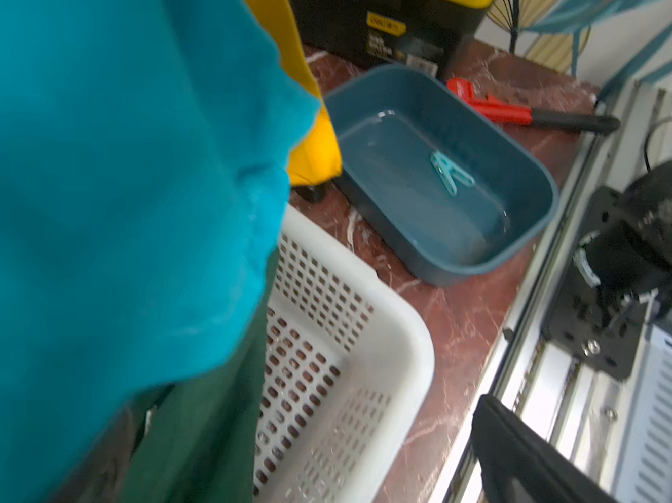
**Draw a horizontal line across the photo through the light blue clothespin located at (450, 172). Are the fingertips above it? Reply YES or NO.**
NO

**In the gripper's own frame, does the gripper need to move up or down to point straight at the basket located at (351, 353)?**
down

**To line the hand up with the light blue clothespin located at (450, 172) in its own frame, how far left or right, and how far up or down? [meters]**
0.179m right, 0.053m down

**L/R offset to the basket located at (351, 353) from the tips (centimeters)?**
4.3cm right

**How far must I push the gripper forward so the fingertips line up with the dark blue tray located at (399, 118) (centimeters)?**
40.0cm

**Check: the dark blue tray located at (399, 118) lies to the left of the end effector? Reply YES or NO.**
NO

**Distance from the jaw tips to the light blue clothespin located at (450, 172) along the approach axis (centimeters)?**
32.7cm

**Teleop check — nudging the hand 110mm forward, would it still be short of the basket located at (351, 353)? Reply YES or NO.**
YES

